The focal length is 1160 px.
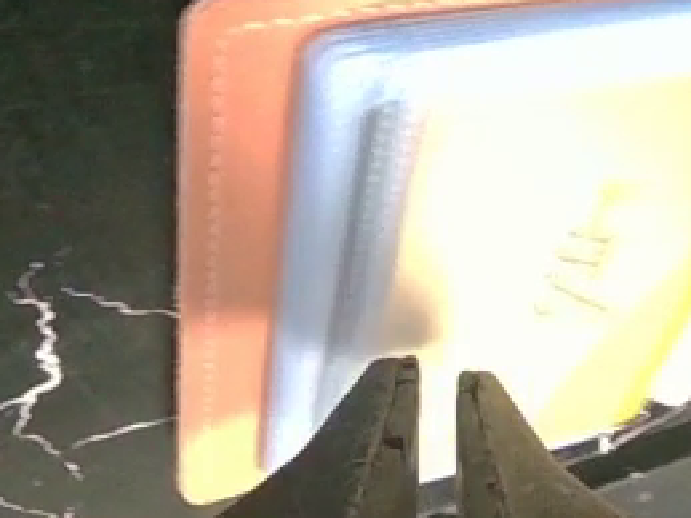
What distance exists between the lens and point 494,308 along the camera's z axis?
0.162 meters

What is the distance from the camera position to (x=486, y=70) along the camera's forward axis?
12.9cm

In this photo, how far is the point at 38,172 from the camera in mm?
133

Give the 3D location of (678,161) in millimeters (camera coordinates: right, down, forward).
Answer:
(44, -13, 148)

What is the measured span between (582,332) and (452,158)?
1.89 inches

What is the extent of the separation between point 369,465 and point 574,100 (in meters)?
0.054

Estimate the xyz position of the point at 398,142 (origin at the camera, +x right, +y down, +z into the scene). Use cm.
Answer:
(0.7, -1.3, 13.4)

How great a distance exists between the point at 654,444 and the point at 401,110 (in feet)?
0.493

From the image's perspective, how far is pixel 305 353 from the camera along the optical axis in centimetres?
16.4

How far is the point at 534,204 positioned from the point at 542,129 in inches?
0.51

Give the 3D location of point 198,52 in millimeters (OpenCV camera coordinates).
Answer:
(-15, -22, 123)

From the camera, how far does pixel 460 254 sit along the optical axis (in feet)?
0.496

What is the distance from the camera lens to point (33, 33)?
11.7 cm

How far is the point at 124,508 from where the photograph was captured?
20.4cm

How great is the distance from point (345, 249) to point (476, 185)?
0.061 ft

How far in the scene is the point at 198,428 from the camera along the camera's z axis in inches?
7.10

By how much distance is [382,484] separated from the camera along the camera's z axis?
0.106 m

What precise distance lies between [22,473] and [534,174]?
0.313ft
